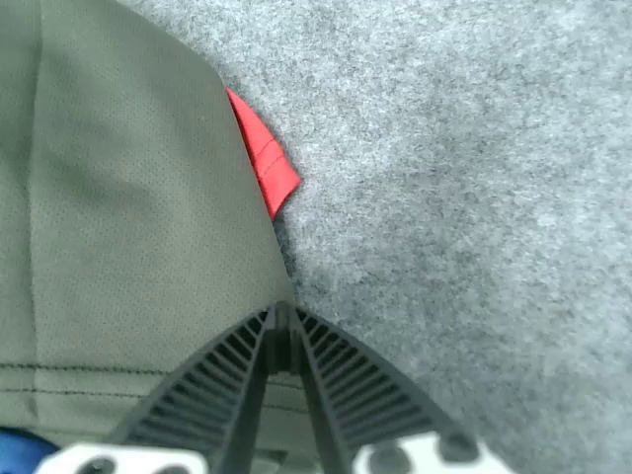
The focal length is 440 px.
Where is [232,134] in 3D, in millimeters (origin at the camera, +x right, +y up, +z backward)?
(-29, 36, -157)

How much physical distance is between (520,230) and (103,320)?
0.438 ft

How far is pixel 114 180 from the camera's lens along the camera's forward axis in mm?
138

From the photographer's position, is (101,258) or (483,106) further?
(483,106)

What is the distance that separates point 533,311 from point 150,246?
0.121 m

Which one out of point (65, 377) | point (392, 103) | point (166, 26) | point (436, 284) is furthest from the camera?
point (166, 26)

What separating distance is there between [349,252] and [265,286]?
0.113ft

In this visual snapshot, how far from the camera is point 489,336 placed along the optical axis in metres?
0.142

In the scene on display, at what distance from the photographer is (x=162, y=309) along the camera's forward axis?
13.1 centimetres

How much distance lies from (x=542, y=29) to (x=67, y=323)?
19.1 centimetres

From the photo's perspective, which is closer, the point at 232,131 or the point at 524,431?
the point at 524,431

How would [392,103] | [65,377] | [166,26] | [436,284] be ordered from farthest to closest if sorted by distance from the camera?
[166,26], [392,103], [436,284], [65,377]

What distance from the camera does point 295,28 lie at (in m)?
0.189

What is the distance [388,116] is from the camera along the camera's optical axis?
0.169m

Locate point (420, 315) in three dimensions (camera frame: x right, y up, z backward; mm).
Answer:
(35, -26, -148)

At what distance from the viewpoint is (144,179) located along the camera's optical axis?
138 mm

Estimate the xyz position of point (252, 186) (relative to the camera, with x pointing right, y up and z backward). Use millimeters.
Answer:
(-21, 18, -151)

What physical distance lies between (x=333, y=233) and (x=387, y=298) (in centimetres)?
3.0

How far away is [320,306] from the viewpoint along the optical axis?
0.154 metres

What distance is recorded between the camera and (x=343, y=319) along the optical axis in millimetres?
152

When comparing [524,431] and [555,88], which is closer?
[524,431]

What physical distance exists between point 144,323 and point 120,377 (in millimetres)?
16

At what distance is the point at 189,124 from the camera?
0.482ft
